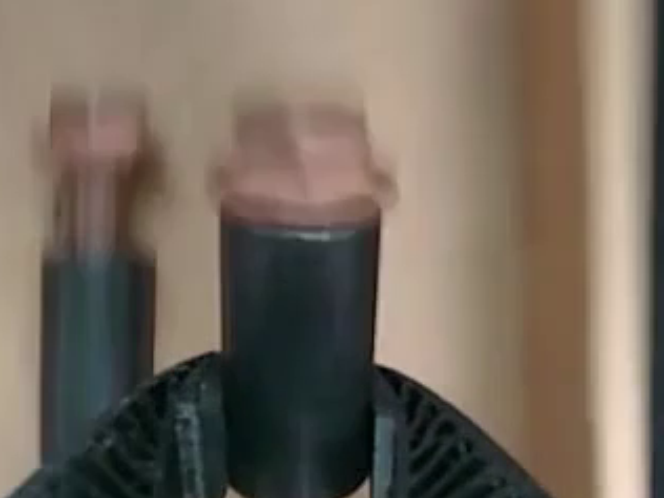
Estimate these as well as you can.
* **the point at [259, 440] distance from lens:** 12.0 centimetres
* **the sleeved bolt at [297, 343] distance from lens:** 11.3 centimetres
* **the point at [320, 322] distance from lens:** 11.3 centimetres
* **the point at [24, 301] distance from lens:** 17.9 centimetres
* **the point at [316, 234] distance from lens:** 10.8 centimetres
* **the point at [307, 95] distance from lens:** 17.5 centimetres
